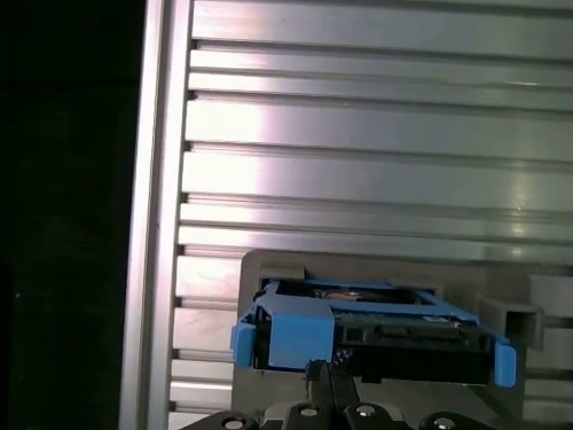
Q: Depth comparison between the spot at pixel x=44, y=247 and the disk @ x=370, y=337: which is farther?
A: the spot at pixel x=44, y=247
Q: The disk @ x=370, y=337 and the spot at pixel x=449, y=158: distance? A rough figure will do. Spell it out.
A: eight inches
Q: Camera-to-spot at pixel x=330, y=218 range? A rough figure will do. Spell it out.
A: fourteen inches
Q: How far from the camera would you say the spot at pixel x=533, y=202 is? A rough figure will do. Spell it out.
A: thirteen inches
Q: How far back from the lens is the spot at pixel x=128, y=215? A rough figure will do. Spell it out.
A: forty-six inches
